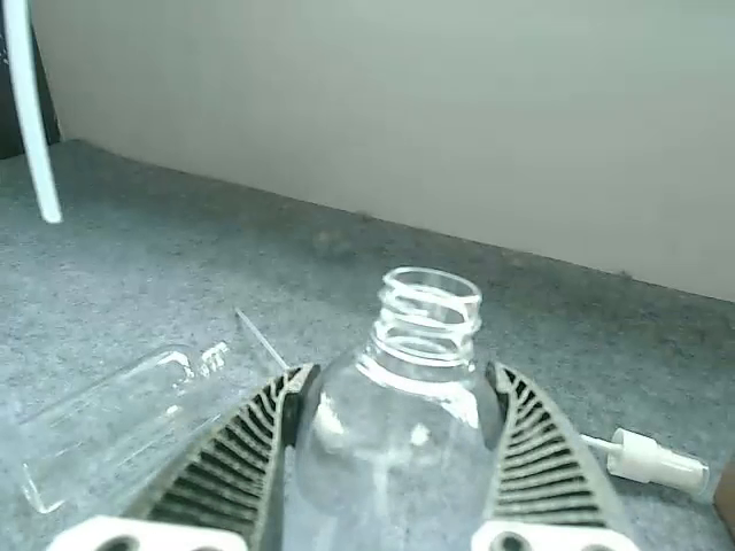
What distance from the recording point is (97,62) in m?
0.619

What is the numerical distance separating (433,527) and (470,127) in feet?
1.329

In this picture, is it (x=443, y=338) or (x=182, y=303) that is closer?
(x=443, y=338)

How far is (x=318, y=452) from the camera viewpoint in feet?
0.336

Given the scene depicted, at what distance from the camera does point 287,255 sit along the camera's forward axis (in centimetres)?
45.3

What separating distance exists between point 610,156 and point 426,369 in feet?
1.212

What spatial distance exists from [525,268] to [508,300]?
5.9 centimetres

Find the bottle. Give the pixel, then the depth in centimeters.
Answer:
[414,402], 10.3 centimeters

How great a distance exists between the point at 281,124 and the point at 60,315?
0.929ft

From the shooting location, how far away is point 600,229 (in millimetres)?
440

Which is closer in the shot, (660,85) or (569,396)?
(569,396)

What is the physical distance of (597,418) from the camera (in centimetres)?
30.0

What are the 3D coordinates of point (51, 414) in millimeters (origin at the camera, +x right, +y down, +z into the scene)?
(-179, 76, 283)

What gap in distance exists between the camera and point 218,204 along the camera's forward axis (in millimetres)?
541

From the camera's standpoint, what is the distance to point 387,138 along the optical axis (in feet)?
1.617

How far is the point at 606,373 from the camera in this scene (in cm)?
33.4

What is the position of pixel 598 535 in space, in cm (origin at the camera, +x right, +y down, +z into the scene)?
(3.1, 3.6, 7.3)

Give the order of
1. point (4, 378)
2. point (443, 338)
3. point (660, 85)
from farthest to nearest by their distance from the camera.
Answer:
point (660, 85)
point (4, 378)
point (443, 338)
